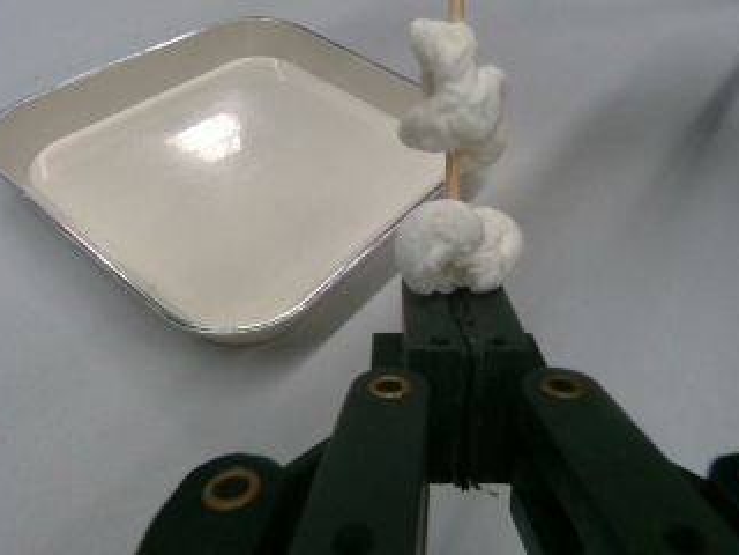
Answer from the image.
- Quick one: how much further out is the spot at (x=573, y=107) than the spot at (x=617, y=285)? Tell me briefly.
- The spot at (x=573, y=107) sits 75 millimetres further back.
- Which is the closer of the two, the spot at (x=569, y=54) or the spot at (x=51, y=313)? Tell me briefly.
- The spot at (x=51, y=313), I think.
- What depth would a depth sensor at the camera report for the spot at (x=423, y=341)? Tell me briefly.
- Close to 82 millimetres.
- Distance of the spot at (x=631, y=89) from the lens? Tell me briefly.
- Maybe 276 millimetres.
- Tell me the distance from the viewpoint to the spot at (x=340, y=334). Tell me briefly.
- The camera is 166 millimetres from the spot at (x=340, y=334).
